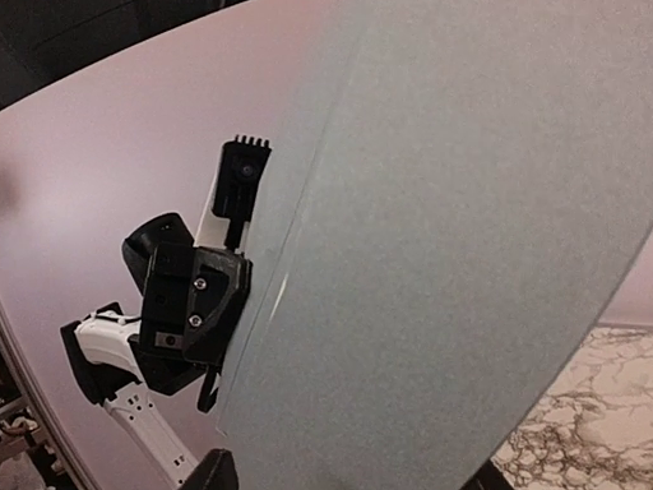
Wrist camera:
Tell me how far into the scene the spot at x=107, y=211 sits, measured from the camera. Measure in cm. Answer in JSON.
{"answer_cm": 74}
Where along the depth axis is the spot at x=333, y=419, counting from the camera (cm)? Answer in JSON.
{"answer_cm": 10}
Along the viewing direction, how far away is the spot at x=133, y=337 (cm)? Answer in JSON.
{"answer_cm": 39}
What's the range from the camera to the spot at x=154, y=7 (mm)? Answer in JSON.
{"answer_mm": 2913}
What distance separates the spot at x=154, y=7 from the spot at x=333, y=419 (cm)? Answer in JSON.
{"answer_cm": 365}
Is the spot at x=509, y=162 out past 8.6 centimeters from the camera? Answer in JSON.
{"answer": false}
